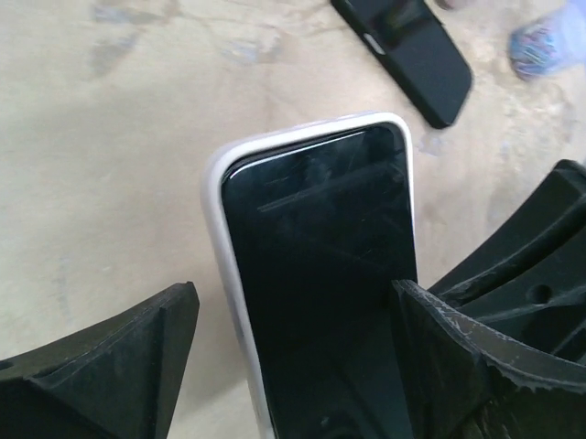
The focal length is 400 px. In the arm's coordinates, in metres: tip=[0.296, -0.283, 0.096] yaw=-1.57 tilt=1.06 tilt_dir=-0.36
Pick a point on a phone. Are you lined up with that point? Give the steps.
Phone: pixel (309, 187)
Going straight down, the gripper lands at: (293, 289)
Offset right in the picture ≈ -0.012 m (measured in the arm's xy plane; from this camera angle, the point appears right of the landing spot)
Offset up in the picture ≈ 0.032 m
Picture right, in the arm's axes = (cos(yaw), sin(yaw)) = (cos(-1.57), sin(-1.57)) = (0.001, -1.000)
Picture up, in the arm's axes = (-sin(yaw), cos(yaw)) = (1.000, 0.001)
Move = offset right · picture right + offset up · picture up = -0.012 · (0.001, -1.000) + 0.032 · (1.000, 0.001) = (0.032, 0.012) m
New position = tip + move = (0.296, -0.283) + (0.032, 0.012) = (0.328, -0.271) m
Distance to move = √(0.032² + 0.012²) = 0.034 m
Lined up (within 0.02 m)? 0.034 ≥ 0.02, so no
